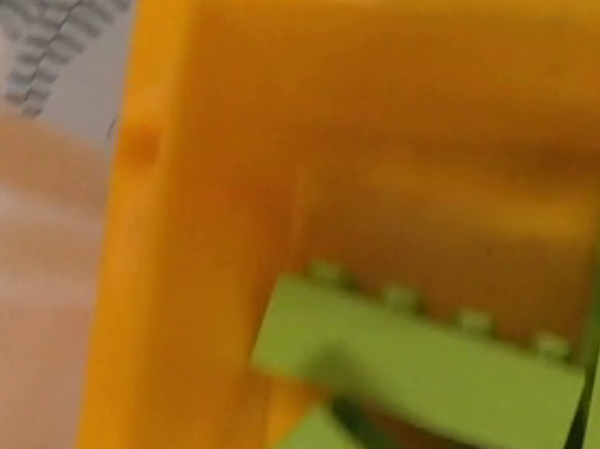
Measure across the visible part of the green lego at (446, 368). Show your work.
Real span ≈ 6.3 cm
Edges: (266, 309), (574, 411)
Span in the image = √((574 − 266)² + (411 − 309)²) = 324 px
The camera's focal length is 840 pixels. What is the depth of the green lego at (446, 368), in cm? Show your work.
Depth = focal length × real span ÷ span in the image = 840 × 6.3 ÷ 324 = 16.3 cm
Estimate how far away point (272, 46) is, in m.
0.14
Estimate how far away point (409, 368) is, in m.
0.16
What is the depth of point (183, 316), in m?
0.14
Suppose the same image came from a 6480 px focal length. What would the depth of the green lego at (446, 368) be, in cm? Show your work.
Depth = focal length × real span ÷ span in the image = 6480 × 6.3 ÷ 324 = 126.0 cm
